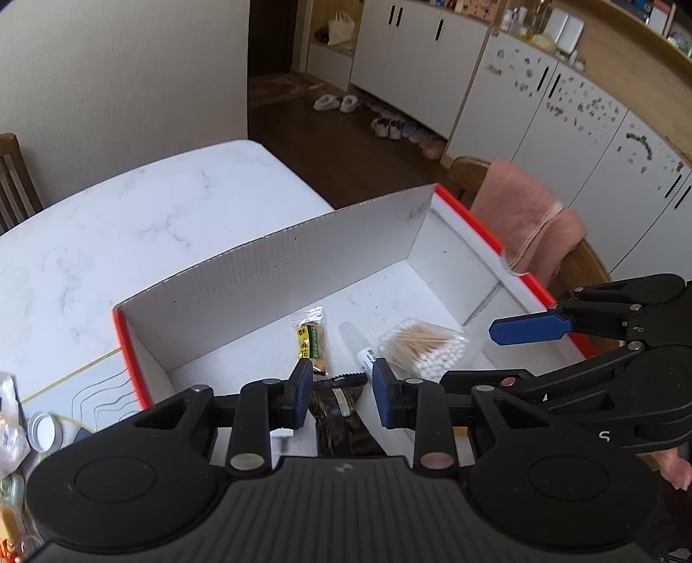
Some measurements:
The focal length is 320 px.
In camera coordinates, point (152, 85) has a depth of 77.0 cm.
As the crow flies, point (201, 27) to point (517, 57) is 142.0 cm.
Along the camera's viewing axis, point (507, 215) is 48.1 cm out.
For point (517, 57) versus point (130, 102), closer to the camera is point (130, 102).
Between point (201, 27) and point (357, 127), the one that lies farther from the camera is point (357, 127).
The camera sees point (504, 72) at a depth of 122.9 cm.
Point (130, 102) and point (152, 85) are 8.9 cm apart.
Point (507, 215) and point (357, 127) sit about 184.8 cm from each other.
